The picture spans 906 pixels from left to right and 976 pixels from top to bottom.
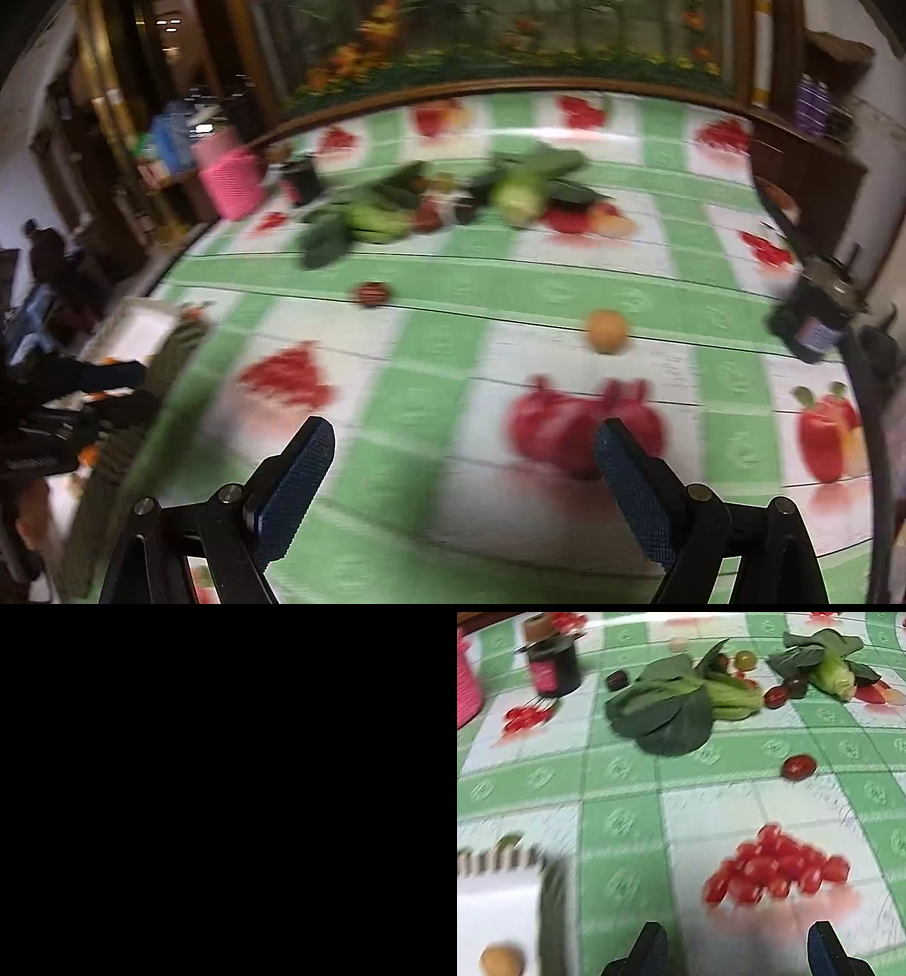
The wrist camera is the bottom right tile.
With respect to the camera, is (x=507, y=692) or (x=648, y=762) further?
(x=507, y=692)

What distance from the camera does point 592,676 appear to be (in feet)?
1.233

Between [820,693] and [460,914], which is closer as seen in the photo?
[460,914]

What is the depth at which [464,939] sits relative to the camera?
17.5 cm

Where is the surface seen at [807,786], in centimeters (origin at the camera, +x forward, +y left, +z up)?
(24.5, -9.3, 0.7)

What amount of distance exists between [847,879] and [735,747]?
0.138 metres

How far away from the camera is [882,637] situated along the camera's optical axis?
437 millimetres

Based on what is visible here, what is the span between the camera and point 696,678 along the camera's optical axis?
0.978 feet

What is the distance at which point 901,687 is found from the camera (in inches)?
14.25

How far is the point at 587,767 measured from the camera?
0.269 m

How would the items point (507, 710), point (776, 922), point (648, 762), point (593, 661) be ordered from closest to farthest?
1. point (776, 922)
2. point (648, 762)
3. point (507, 710)
4. point (593, 661)

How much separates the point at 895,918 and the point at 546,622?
1.280 ft

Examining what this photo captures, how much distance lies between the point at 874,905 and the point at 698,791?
144 millimetres

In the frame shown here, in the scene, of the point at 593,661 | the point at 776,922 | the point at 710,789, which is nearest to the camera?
the point at 776,922

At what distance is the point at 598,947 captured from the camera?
0.175 metres

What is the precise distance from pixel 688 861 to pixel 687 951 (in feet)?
0.188

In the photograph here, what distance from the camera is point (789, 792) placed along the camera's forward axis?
24.2cm

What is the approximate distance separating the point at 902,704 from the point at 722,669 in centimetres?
22.0

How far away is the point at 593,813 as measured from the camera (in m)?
0.238

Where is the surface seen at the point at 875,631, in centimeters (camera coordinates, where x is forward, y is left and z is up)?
(43.7, -29.1, 27.2)

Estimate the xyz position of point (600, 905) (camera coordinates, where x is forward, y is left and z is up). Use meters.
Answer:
(0.191, 0.050, -0.064)

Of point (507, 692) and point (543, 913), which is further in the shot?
point (507, 692)

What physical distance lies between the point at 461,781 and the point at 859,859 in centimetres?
34.0
